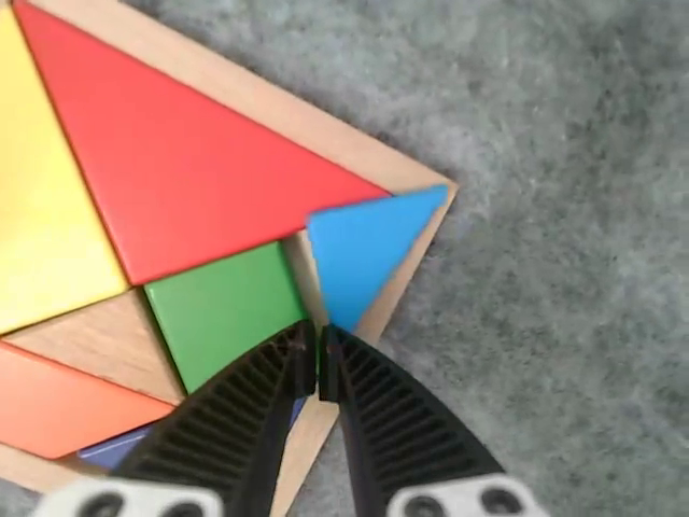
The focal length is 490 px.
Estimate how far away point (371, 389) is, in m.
0.101
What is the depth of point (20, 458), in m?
0.129
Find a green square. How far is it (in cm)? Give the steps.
Location: (221, 307)
Edges: (165, 340), (295, 286)
Span in the image = sqrt((295 - 165)^2 + (340 - 286)^2) = 141 px
Physical span ≈ 3.6 cm
Distance = focal length * physical span / span in the image = 490 * 3.6 / 141 = 12.5 cm
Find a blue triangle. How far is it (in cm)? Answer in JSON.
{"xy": [366, 248], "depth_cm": 12.6}
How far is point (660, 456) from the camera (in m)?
0.153
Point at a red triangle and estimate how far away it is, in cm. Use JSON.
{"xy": [195, 173], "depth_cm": 12.0}
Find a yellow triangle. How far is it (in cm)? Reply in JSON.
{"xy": [48, 238], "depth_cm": 11.9}
